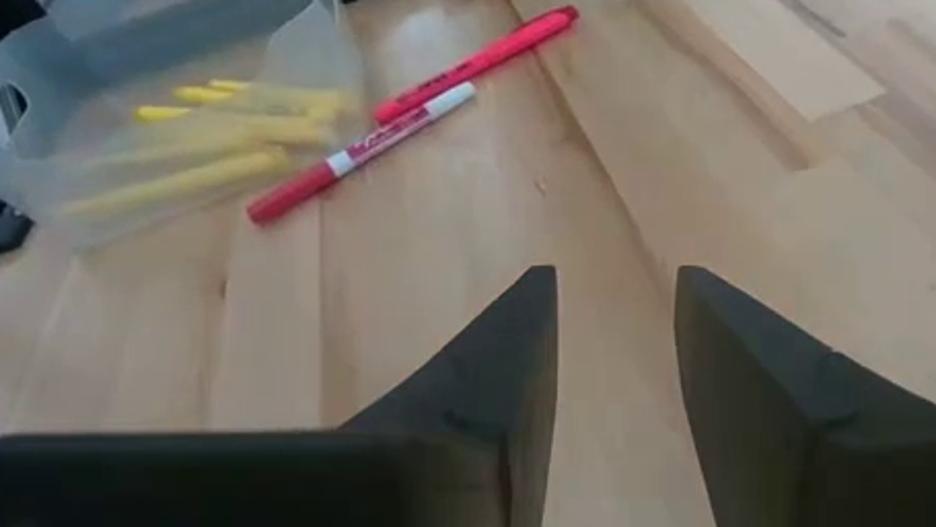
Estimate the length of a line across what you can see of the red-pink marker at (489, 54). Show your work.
Physical size ≈ 13.7 cm
Edges: (374, 116), (574, 10)
Size in pixels = √((574 − 374)² + (116 − 10)²) = 226 px
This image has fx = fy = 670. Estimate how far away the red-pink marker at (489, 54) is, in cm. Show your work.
Distance = focal length × physical size / size in pixels = 670 × 13.7 / 226 = 40.6 cm
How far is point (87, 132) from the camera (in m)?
0.43
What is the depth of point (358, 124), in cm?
38.1
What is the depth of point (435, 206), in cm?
31.9
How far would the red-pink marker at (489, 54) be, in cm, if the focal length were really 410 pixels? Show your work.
Distance = focal length × physical size / size in pixels = 410 × 13.7 / 226 = 24.9 cm
